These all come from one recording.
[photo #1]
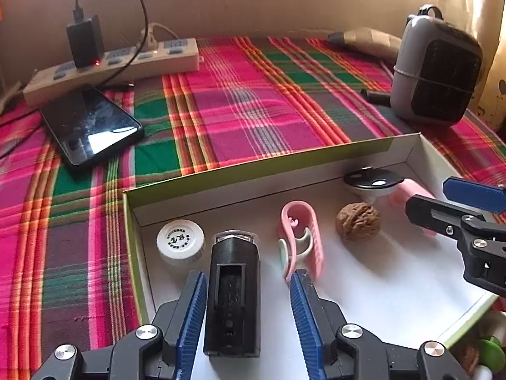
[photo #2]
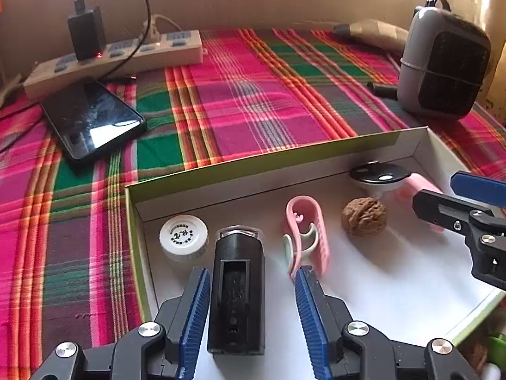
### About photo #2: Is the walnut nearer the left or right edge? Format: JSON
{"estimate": "right"}

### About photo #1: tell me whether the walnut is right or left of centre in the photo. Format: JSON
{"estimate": "right"}

